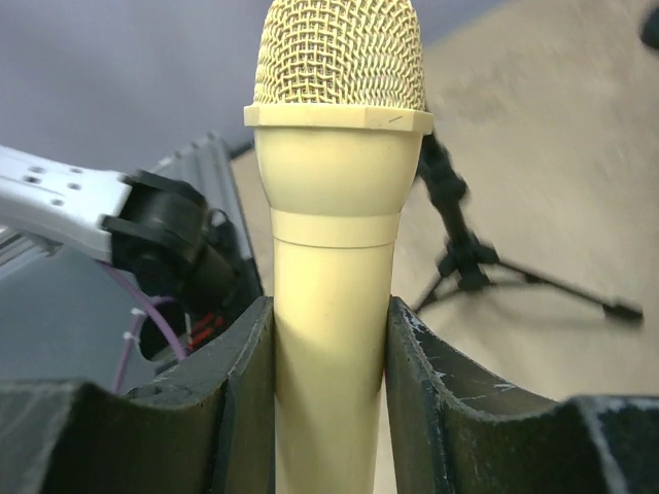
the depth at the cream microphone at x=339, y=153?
~10.0 cm.
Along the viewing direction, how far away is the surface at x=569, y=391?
~29.7 cm.
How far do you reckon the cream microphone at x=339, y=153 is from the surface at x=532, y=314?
~29.2 cm.
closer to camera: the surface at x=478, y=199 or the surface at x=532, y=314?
The surface at x=532, y=314.
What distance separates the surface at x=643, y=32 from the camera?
~45.2 cm.
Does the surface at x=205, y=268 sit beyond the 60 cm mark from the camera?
No.
